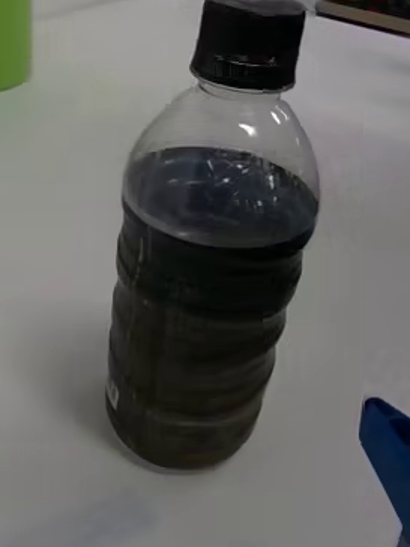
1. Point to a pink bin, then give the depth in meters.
I don't see any pink bin in this image.
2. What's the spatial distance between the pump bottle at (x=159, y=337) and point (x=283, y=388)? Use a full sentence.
I can't find the pump bottle in this picture.
